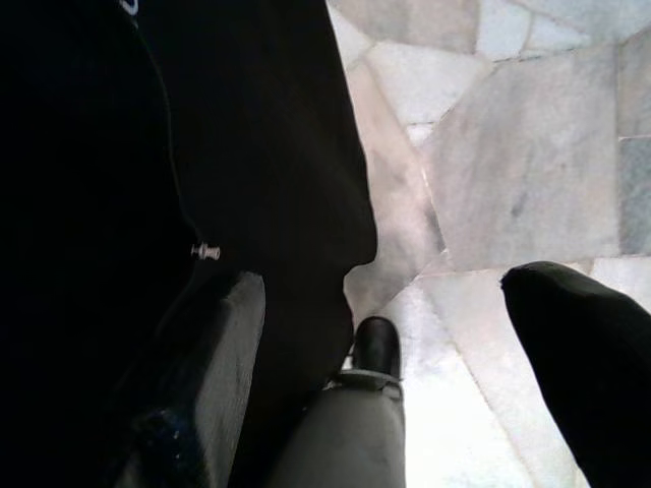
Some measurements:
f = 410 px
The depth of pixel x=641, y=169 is 60.1 cm.
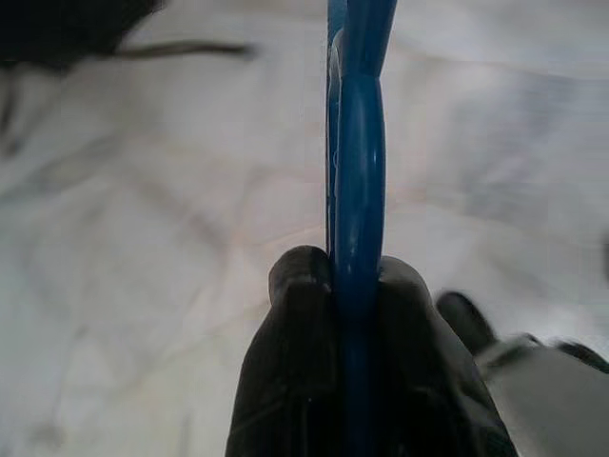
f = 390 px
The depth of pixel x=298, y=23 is 78.9 cm.
